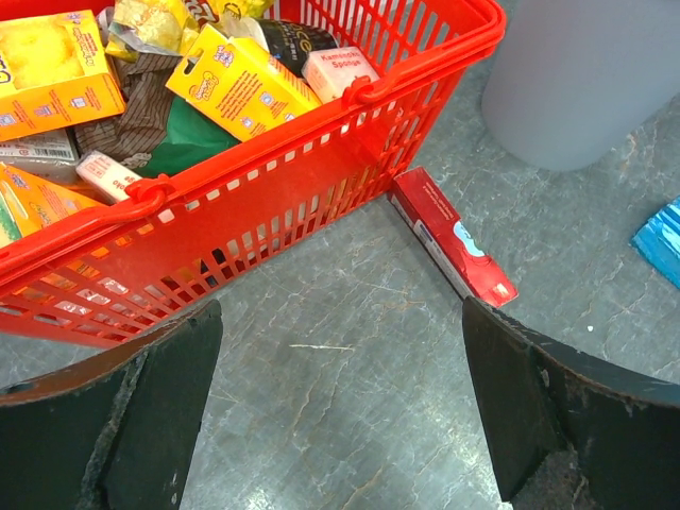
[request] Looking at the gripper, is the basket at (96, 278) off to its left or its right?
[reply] left
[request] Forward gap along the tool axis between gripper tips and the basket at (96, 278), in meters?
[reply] 0.092
